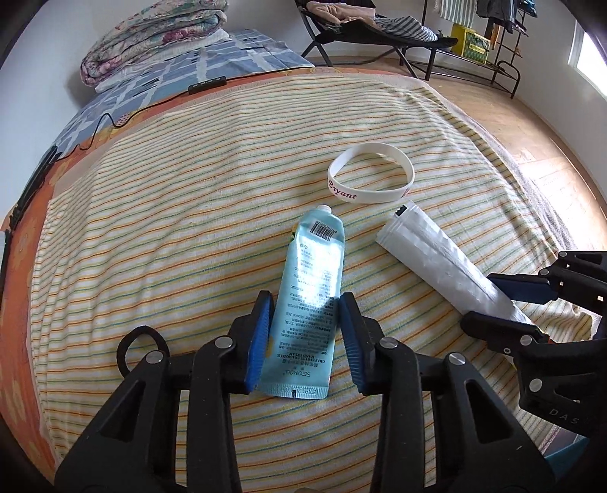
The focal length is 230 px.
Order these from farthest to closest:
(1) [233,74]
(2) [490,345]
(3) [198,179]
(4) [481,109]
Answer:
(4) [481,109]
(1) [233,74]
(3) [198,179]
(2) [490,345]

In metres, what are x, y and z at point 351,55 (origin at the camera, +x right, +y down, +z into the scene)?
(0.337, -1.315, 1.262)

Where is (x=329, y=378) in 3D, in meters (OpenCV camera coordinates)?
(0.012, 0.067, 0.098)

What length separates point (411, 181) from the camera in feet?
0.497

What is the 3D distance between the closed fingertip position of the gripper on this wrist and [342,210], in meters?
0.063

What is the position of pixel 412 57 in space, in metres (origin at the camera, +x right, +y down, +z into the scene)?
(0.855, -1.440, 1.275)

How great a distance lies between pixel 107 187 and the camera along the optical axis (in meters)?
0.163

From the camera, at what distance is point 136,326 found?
0.108 m

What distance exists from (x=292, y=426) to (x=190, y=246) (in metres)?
0.120

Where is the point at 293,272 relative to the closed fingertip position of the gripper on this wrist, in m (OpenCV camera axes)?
(-0.005, -0.018, -0.014)

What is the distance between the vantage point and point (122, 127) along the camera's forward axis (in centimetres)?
26.4

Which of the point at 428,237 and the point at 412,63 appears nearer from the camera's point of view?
the point at 428,237

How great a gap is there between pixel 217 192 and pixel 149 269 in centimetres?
7.3

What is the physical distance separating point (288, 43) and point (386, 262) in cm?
163.4

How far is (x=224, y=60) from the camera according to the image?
47.1 cm

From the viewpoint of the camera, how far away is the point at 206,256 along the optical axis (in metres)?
0.133

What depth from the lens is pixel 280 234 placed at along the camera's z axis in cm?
14.1

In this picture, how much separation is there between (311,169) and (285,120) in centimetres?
7.4

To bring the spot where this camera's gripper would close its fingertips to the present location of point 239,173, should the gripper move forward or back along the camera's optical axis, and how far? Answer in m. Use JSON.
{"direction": "forward", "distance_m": 0.036}

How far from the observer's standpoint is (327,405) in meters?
0.093

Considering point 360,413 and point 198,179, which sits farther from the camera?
point 198,179

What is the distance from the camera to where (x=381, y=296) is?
0.401ft

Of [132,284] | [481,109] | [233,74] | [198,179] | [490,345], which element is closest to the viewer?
[490,345]

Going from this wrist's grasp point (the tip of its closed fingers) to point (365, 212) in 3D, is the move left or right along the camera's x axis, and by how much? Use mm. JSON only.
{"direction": "right", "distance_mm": 41}

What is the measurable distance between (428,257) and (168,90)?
582 millimetres

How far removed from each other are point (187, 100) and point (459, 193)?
379 mm

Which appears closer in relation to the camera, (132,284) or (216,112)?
(132,284)
